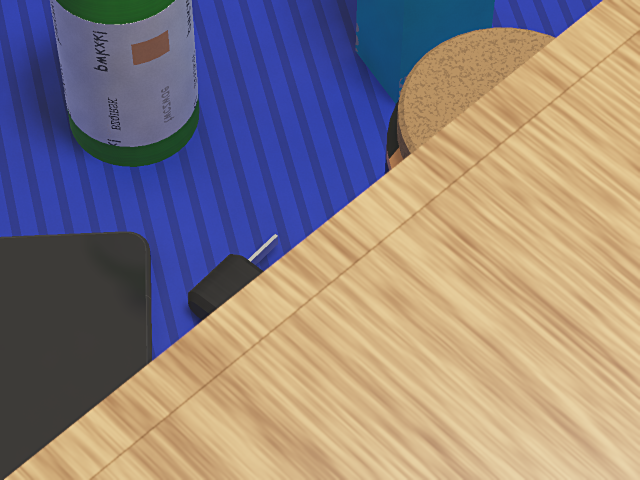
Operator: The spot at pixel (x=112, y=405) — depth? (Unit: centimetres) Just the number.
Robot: 35.4
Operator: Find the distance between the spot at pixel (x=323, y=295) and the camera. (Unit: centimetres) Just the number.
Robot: 36.8
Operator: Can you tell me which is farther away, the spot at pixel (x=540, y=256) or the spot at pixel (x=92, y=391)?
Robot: spot at pixel (x=92, y=391)
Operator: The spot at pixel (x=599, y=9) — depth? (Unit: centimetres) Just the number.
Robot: 40.5
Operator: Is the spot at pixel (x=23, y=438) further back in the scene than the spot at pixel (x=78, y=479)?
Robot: yes
